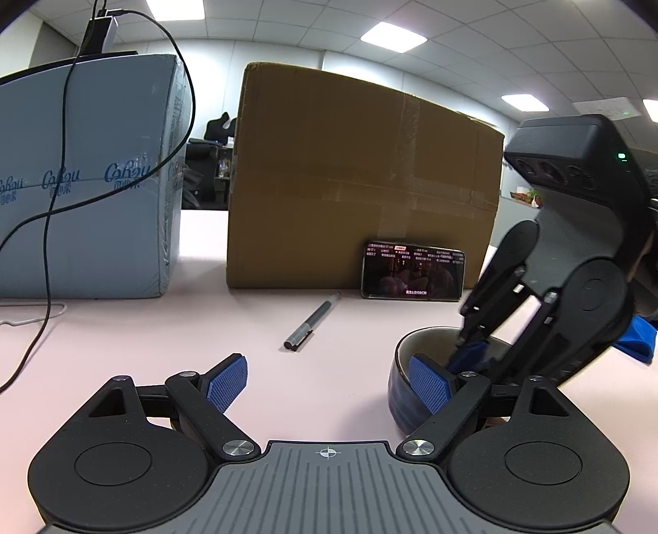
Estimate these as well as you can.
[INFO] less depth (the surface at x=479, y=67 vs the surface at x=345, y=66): The surface at x=479, y=67.
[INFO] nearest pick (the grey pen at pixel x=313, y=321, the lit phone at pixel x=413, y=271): The grey pen.
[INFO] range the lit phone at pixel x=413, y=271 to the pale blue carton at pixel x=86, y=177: 41.8cm.
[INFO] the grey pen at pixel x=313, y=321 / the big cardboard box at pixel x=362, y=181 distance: 18.2cm.
